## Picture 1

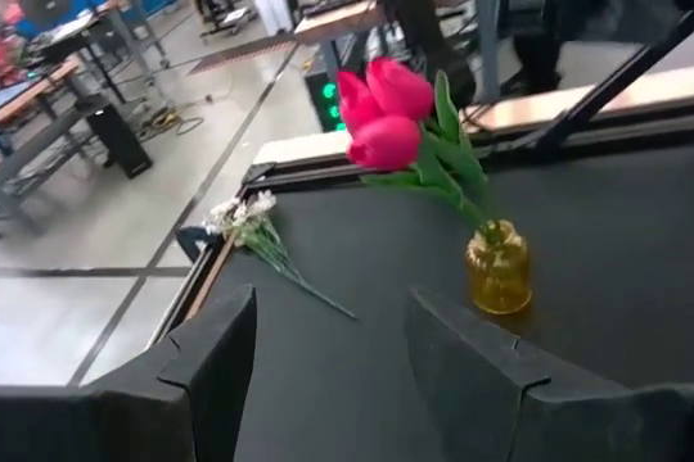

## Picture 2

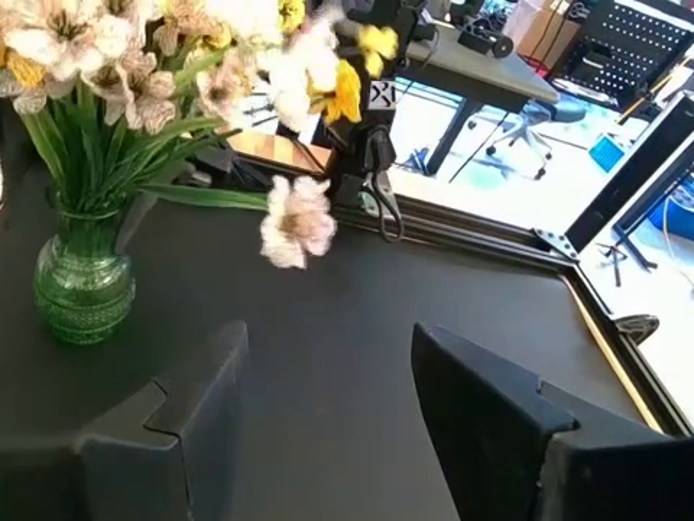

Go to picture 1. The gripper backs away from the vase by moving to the left.
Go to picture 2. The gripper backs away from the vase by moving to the right.
